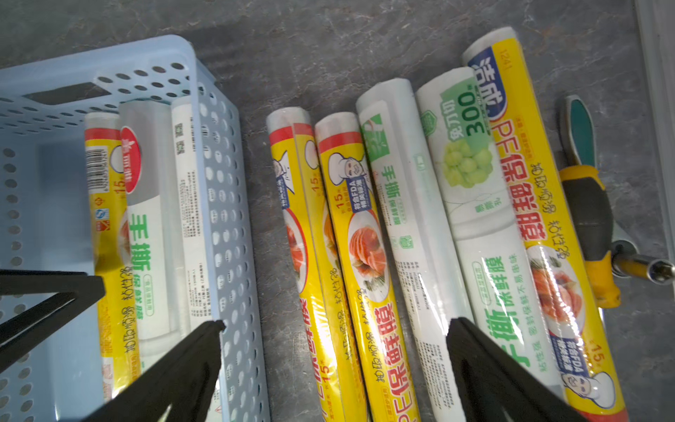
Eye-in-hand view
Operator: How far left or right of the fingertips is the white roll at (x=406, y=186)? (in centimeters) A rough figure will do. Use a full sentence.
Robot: The lateral offset of the white roll at (x=406, y=186) from the gripper fingertips is 6 cm right.
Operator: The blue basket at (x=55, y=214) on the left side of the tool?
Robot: Yes.
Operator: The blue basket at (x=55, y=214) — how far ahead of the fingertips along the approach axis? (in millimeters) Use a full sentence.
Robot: Along where the gripper points, the separation between its tips and the blue basket at (x=55, y=214) is 161 mm.
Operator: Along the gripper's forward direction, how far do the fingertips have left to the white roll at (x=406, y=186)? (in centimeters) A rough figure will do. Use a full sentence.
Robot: Looking down the gripper's axis, the fingertips are behind the white roll at (x=406, y=186) by 11 cm.
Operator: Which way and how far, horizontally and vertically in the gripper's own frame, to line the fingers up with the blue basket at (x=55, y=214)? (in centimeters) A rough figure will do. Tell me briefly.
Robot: You'd move 30 cm left and 4 cm down.
